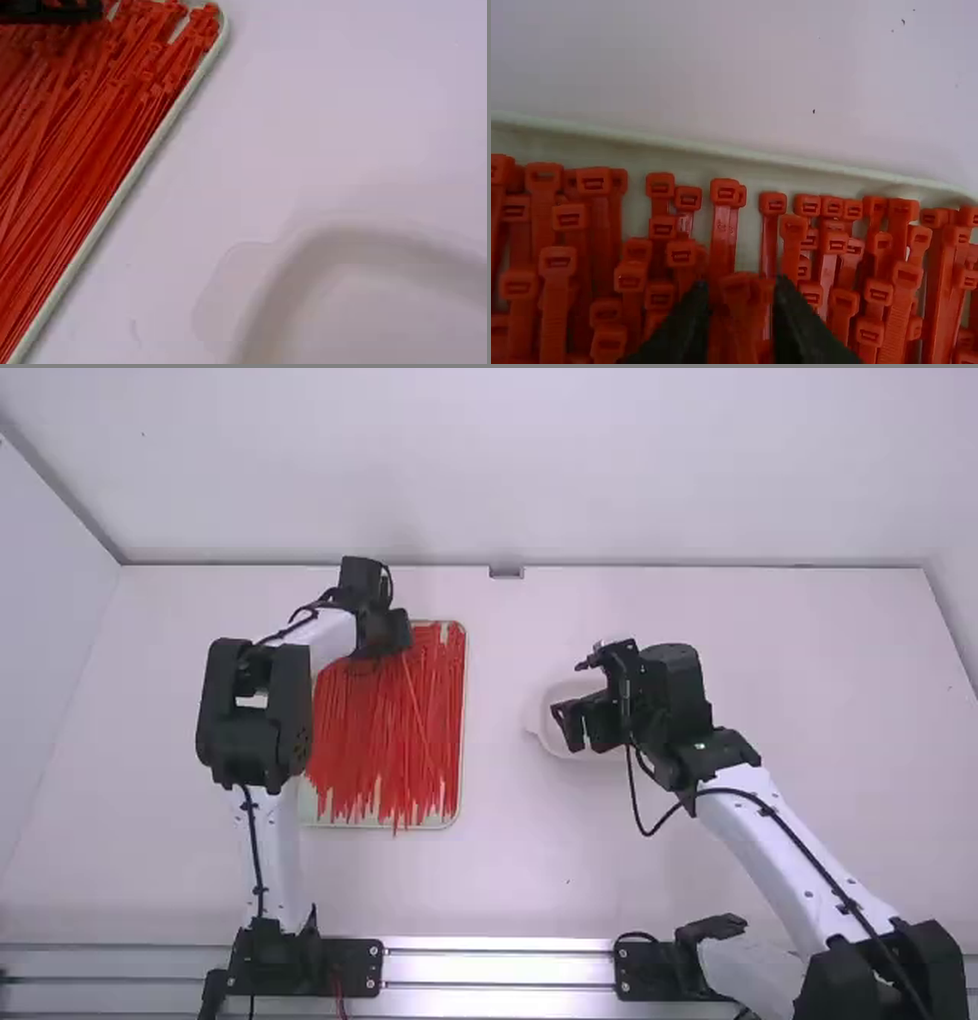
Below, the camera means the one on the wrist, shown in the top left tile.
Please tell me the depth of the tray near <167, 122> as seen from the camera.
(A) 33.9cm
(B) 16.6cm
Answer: A
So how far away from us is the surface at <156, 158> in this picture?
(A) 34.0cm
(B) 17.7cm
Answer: A
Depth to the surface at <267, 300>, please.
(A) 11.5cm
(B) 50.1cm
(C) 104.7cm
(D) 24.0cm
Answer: D
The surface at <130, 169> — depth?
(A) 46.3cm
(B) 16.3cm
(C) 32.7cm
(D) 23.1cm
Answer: C
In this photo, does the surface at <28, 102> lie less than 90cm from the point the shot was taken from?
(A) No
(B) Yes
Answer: B
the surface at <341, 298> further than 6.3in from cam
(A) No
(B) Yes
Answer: B
